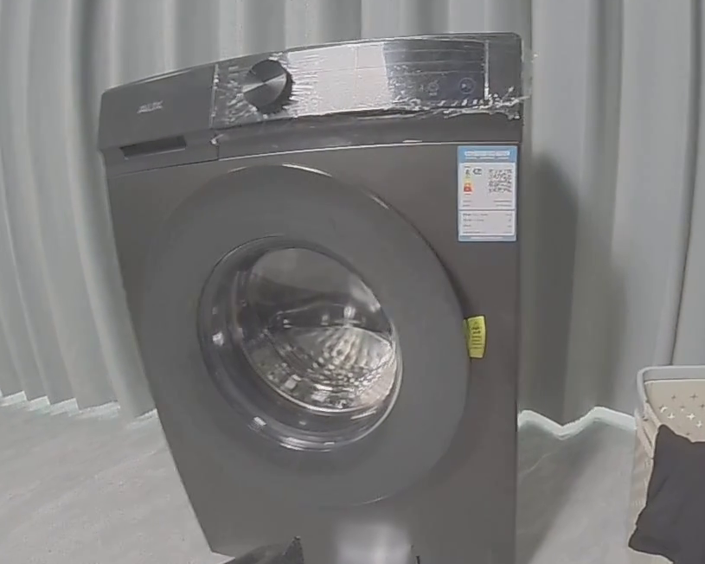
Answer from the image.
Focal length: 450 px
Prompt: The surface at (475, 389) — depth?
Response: 56.0 cm

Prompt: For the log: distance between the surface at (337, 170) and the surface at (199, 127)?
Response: 19.5 cm

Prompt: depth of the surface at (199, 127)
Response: 58.1 cm

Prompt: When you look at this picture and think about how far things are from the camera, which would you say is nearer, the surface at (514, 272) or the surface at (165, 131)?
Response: The surface at (514, 272)

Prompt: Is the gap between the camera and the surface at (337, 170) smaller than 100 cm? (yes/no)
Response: Yes

